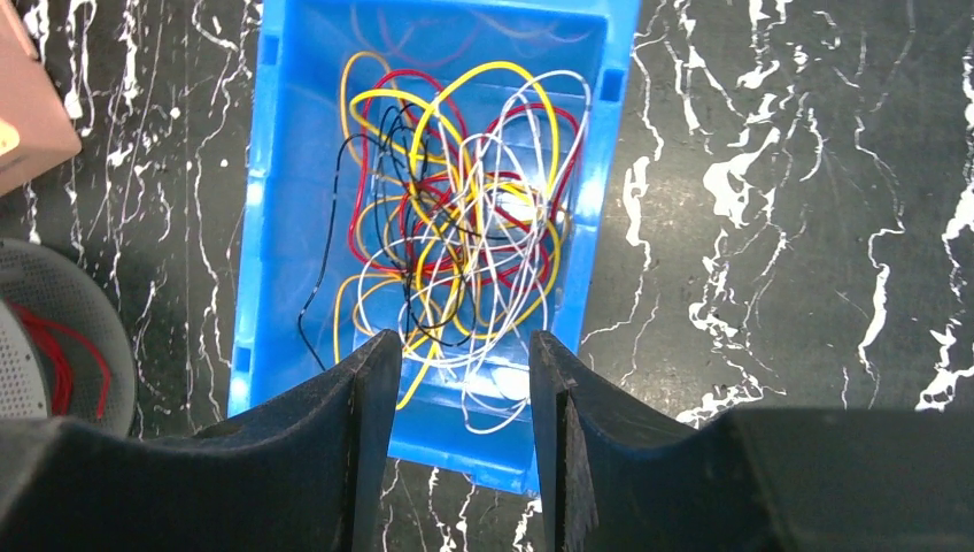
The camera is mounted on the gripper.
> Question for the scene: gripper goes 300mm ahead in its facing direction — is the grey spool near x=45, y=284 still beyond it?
nope
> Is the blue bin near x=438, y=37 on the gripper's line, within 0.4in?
nope
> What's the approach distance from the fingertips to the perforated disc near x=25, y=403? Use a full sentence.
To be level with the perforated disc near x=25, y=403, the gripper must still advance 5.7cm.
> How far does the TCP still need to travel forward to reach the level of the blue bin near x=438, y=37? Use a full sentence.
The fingertips would draw even with the blue bin near x=438, y=37 after a forward move of 15.1cm.
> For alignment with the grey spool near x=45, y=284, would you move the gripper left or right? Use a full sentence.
The grey spool near x=45, y=284 lies to the gripper's left.
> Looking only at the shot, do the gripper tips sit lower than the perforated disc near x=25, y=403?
Nope.
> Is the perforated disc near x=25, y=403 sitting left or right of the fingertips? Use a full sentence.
Measured against the claw, the perforated disc near x=25, y=403 lies left.
